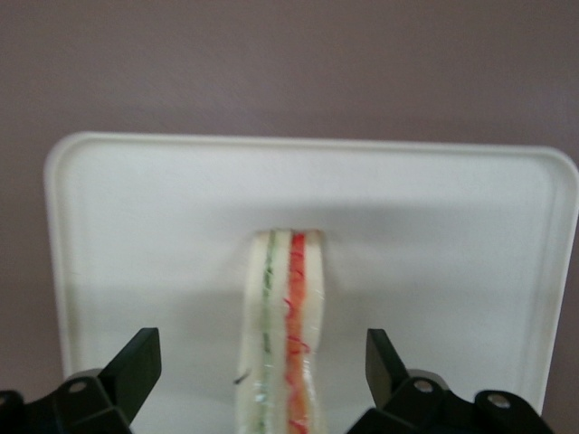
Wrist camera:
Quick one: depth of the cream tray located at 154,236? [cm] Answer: 26.5 cm
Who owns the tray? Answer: I can't tell from the photo who owns it.
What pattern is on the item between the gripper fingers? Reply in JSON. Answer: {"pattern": "stripes"}
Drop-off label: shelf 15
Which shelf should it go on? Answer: Shelf 15
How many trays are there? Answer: There is one tray.
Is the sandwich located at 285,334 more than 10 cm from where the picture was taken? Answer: yes
